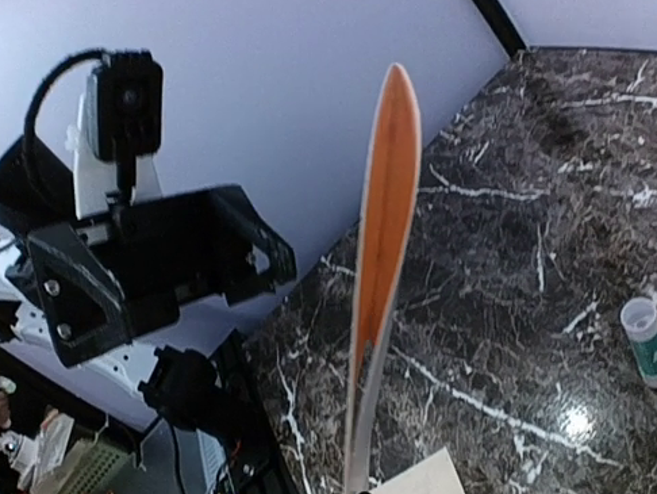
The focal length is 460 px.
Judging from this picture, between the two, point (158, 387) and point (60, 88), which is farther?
point (60, 88)

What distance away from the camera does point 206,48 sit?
614 millimetres

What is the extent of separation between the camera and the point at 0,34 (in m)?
0.499

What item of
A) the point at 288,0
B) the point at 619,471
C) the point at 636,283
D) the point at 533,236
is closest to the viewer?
the point at 619,471

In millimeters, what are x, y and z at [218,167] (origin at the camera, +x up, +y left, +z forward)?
(120, 165, 675)

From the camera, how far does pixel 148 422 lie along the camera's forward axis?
768 mm

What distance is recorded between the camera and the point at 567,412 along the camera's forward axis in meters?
0.310

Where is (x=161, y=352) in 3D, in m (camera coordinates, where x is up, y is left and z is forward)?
(-0.121, 0.197, 0.510)

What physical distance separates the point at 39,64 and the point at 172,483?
637 mm

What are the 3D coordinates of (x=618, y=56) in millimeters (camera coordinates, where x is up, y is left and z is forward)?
(277, -404, 529)

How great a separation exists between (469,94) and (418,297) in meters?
0.450

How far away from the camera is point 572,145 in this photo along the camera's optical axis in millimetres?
489

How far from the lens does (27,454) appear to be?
3.351 ft

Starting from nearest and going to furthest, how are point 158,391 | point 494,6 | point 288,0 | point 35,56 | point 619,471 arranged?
point 619,471 → point 158,391 → point 35,56 → point 288,0 → point 494,6

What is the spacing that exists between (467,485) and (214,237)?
273 mm

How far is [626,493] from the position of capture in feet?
0.773

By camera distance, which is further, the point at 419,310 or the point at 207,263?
the point at 419,310

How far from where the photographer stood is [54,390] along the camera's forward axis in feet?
2.208

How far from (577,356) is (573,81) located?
42.4 cm

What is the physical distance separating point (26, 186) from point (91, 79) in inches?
4.02

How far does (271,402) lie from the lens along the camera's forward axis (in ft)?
1.888

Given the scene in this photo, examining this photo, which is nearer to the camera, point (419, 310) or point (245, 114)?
point (419, 310)

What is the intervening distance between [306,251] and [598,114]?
1.606 ft
